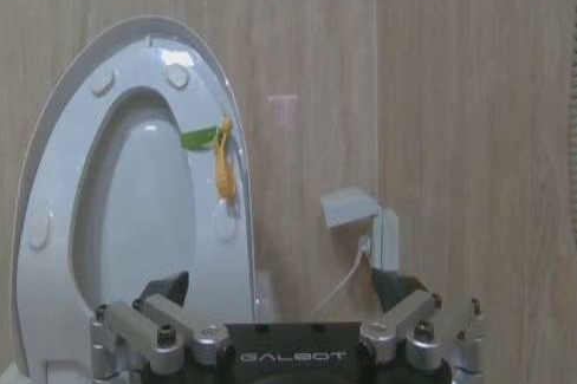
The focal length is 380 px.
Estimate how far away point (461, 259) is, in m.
0.547
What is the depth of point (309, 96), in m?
0.948
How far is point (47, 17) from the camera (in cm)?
93.2
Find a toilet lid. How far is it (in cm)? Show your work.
Location: (107, 180)
Endpoints: (17, 201), (249, 190)
Apparent size = sqrt((249 - 17)**2 + (201 - 190)**2) = 232 px
True size ~ 37.9 cm
Distance from the camera = focal length * true size / apparent size = 380 * 37.9 / 232 = 62.1 cm
